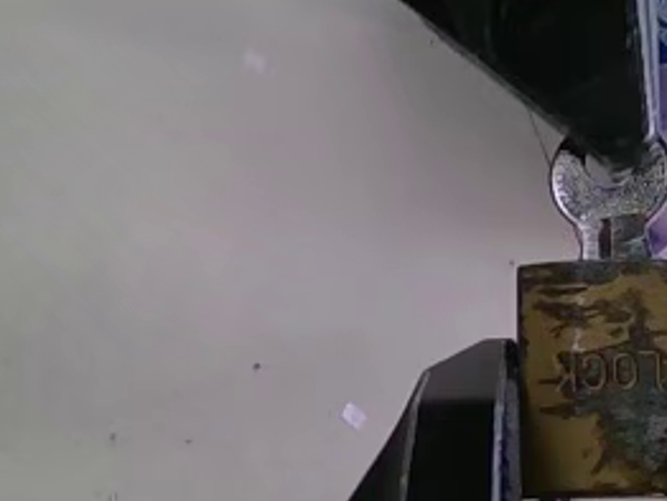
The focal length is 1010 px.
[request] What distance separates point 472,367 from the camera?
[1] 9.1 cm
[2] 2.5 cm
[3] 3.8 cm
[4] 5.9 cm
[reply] 1
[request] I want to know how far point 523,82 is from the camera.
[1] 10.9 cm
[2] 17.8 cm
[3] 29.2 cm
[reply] 1
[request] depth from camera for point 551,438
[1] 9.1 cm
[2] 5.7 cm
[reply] 1
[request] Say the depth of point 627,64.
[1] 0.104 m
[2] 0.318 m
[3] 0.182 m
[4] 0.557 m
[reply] 1
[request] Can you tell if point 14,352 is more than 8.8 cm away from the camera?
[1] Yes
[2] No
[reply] 1
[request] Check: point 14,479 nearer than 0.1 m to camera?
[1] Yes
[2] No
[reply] 2
